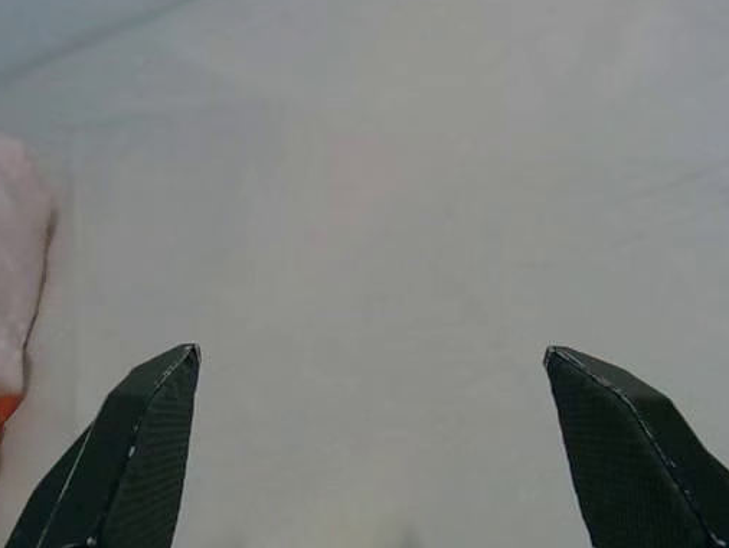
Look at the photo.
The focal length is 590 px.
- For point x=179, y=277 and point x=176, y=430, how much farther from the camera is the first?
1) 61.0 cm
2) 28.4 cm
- 2
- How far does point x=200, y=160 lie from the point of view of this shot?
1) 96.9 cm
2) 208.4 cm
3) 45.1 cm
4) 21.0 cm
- 3
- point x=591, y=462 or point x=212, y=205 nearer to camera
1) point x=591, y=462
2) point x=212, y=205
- 1
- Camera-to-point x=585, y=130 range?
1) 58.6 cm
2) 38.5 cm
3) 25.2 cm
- 2
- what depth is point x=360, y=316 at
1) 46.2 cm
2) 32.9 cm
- 2
